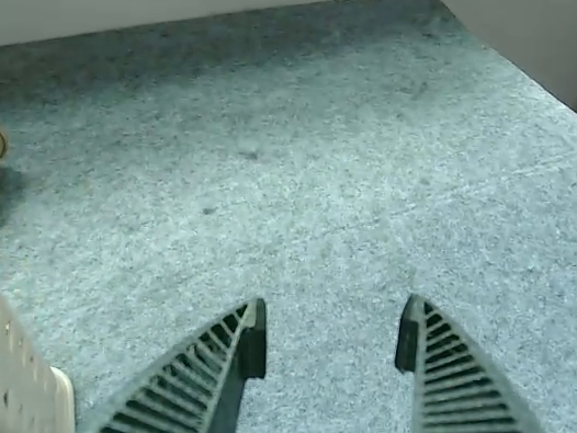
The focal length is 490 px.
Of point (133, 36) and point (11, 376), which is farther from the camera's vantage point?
point (133, 36)

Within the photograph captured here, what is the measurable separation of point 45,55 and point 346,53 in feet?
0.901

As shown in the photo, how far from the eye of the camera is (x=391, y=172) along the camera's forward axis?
0.390 meters

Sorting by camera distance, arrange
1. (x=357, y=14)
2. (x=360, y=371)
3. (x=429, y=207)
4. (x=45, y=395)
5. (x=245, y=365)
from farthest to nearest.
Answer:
(x=357, y=14) → (x=429, y=207) → (x=360, y=371) → (x=45, y=395) → (x=245, y=365)

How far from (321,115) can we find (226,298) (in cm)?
19.4

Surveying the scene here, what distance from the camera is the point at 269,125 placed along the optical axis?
411 millimetres

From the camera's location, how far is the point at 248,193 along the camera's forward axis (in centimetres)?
36.1

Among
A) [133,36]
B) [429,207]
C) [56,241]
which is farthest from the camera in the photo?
[133,36]

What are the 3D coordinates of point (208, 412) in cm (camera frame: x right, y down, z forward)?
(-1.4, 3.6, 9.1)

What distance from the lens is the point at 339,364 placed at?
0.287 metres

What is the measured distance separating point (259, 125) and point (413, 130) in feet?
0.436

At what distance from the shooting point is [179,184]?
0.360m

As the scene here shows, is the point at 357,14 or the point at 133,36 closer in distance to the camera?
the point at 133,36

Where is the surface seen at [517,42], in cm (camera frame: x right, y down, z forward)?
(37.2, -28.4, 79.9)

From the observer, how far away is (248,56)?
469 millimetres

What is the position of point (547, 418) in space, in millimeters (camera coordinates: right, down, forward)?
(147, 114, 278)

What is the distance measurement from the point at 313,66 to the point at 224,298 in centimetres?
26.2

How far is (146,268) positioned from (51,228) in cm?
6.9

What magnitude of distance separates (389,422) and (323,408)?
3.7cm

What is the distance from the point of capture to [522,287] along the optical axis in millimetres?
333

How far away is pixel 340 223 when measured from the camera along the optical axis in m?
0.352

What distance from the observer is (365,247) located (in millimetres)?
341
